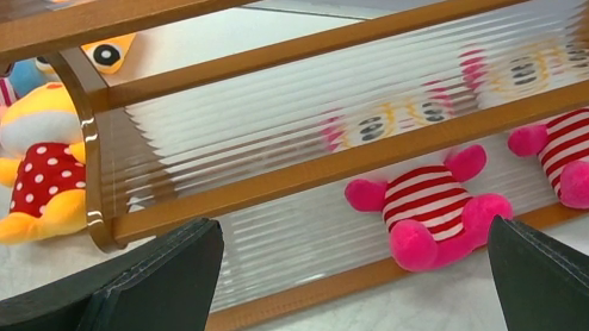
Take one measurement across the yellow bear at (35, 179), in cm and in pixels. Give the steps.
Physical size ≈ 15.7 cm
Opposite edges: (34, 90), (37, 240)
Size in pixels = √((37 − 34)² + (240 − 90)²) = 150 px
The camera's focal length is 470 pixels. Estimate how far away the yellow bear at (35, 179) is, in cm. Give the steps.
Depth = focal length × physical size ÷ size in pixels = 470 × 15.7 ÷ 150 = 49.2 cm
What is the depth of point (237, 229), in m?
0.478
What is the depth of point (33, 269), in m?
0.470
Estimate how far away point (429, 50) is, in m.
0.467
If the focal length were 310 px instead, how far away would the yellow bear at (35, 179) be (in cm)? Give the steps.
Depth = focal length × physical size ÷ size in pixels = 310 × 15.7 ÷ 150 = 32.4 cm
